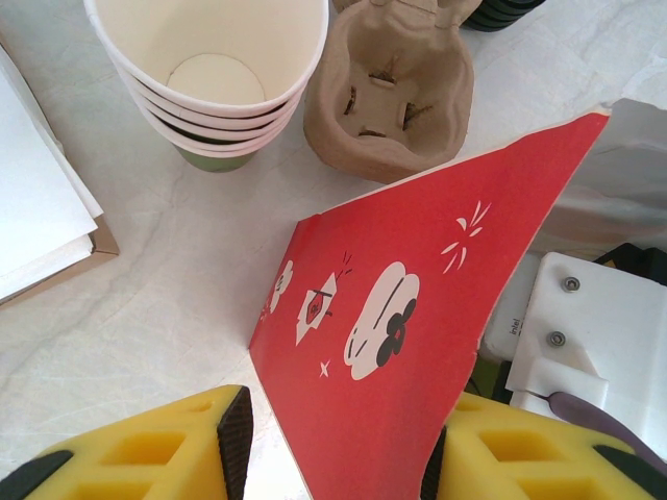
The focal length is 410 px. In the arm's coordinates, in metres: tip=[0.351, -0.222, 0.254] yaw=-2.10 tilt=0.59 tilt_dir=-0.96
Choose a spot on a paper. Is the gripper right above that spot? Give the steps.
Paper: at (36, 219)
Spot straight below the gripper: (246, 320)
Offset right in the image ≈ -0.121 m
Offset up in the image ≈ 0.065 m
Image right, in the arm's axes = (cos(yaw), sin(yaw)) = (cos(-2.10), sin(-2.10)) = (-0.505, -0.863)
Image up, in the arm's axes = (-sin(yaw), cos(yaw)) = (0.863, -0.505)
Move = offset right × image right + offset up × image up = -0.121 × (-0.505, -0.863) + 0.065 × (0.863, -0.505) = (0.117, 0.072) m
Goal = tip + move = (0.351, -0.222) + (0.117, 0.072) = (0.468, -0.150) m
Distance to move = √(0.117² + 0.072²) = 0.137 m
Lined up (within 0.02 m)? 0.137 ≥ 0.02, so no
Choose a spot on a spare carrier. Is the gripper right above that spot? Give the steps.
Spare carrier: at (391, 88)
Spot straight below the gripper: (246, 320)
Offset right in the image ≈ 0.100 m
Offset up in the image ≈ 0.173 m
Image right, in the arm's axes = (cos(yaw), sin(yaw)) = (cos(-2.10), sin(-2.10)) = (-0.505, -0.863)
Image up, in the arm's axes = (-sin(yaw), cos(yaw)) = (0.863, -0.505)
Move = offset right × image right + offset up × image up = 0.100 × (-0.505, -0.863) + 0.173 × (0.863, -0.505) = (0.099, -0.174) m
Goal = tip + move = (0.351, -0.222) + (0.099, -0.174) = (0.450, -0.396) m
Distance to move = √(0.099² + (-0.174)²) = 0.200 m
Lined up (within 0.02 m)? 0.200 ≥ 0.02, so no
